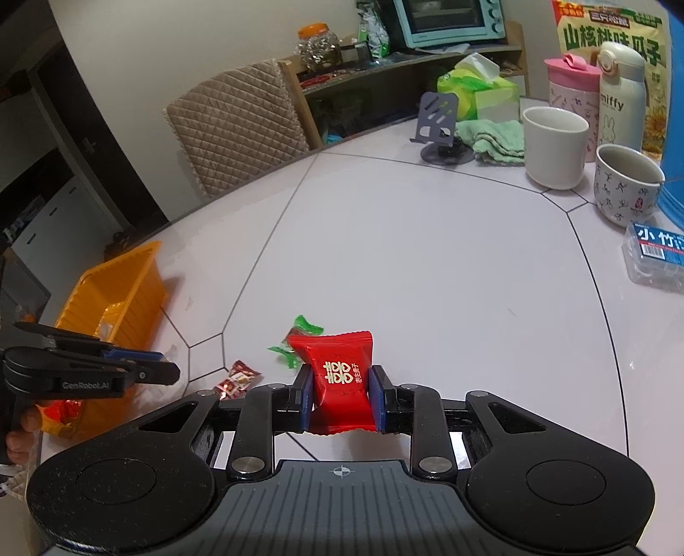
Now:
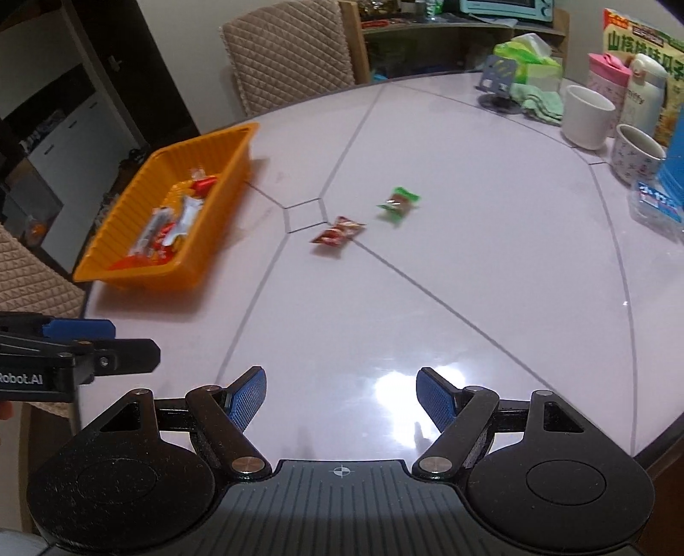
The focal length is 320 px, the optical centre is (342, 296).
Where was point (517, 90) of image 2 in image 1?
[466, 130]
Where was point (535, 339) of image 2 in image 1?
hidden
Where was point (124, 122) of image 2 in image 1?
[105, 205]
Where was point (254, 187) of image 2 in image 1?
[167, 315]
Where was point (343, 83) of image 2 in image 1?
[296, 151]
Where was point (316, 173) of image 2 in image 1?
[224, 295]
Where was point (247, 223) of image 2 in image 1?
hidden
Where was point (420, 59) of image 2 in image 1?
[377, 109]
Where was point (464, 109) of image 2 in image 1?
[404, 169]
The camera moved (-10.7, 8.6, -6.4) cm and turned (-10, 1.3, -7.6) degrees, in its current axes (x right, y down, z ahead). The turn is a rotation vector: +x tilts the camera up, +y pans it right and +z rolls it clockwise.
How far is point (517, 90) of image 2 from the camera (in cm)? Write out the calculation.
Match in image 1: (466, 130)
Lens distortion: too large to triangulate
Depth ≈ 41.9 cm
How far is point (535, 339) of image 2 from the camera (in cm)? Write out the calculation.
Match in image 1: hidden, so can't triangulate
Depth ≈ 23.8 cm
